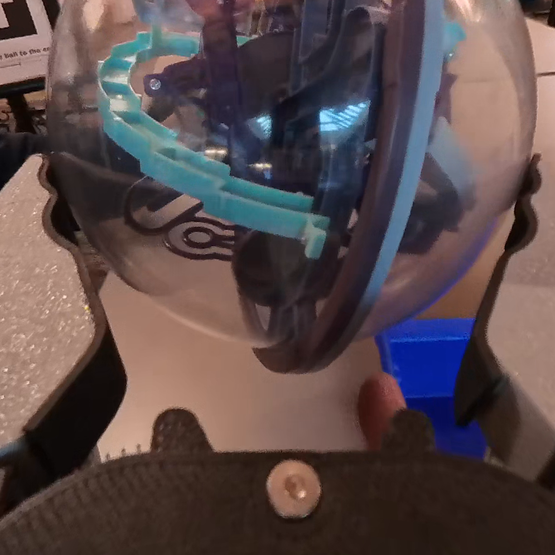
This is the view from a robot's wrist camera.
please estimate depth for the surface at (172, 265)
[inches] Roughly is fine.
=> 4 inches
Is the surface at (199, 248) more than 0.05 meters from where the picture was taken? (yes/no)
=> Yes
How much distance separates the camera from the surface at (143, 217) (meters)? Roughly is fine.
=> 0.11 meters
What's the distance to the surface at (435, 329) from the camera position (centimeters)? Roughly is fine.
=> 27 centimeters
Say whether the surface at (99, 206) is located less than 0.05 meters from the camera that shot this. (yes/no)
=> No
